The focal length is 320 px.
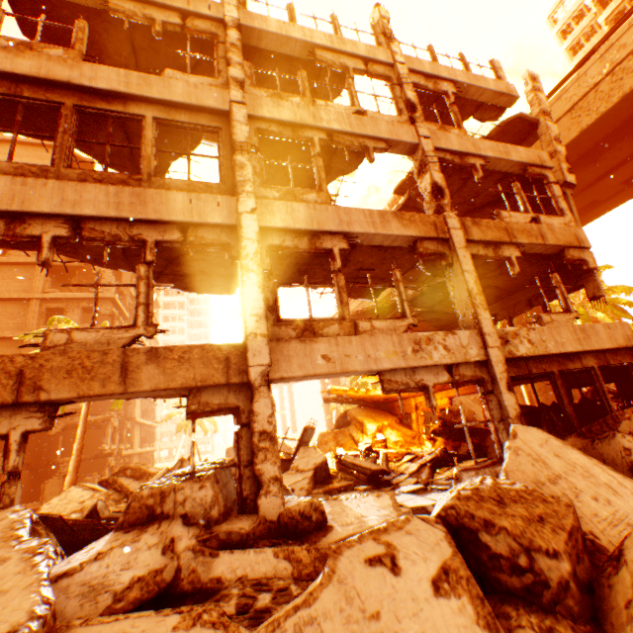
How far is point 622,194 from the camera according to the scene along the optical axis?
23.9 metres

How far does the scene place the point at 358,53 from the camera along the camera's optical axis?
30.6ft

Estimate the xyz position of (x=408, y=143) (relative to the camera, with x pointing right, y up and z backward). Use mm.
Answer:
(2509, 4682, -8586)

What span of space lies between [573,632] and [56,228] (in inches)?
312

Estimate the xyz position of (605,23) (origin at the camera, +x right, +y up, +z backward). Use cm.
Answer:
(2792, 2830, -3055)

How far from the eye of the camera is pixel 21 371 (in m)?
4.29

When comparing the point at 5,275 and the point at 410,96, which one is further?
the point at 5,275

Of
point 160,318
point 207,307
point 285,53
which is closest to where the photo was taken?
point 285,53

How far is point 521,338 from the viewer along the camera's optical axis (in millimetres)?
7234

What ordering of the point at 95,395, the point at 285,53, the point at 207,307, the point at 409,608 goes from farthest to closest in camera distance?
the point at 207,307 → the point at 285,53 → the point at 95,395 → the point at 409,608

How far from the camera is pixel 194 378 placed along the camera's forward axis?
16.1 feet

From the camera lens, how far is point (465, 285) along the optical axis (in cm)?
725

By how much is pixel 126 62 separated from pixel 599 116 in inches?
863

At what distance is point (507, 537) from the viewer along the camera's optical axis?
9.95ft

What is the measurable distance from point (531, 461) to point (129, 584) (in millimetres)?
5316

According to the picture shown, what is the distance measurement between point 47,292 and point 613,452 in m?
33.3

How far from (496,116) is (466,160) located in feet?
16.2

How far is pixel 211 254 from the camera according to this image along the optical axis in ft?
24.4

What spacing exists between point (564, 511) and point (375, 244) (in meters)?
5.73

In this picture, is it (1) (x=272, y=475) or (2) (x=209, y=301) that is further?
(2) (x=209, y=301)

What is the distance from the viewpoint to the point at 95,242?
534 centimetres

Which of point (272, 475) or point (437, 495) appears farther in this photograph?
point (437, 495)

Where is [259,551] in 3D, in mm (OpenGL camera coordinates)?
(-705, -2911, -3922)
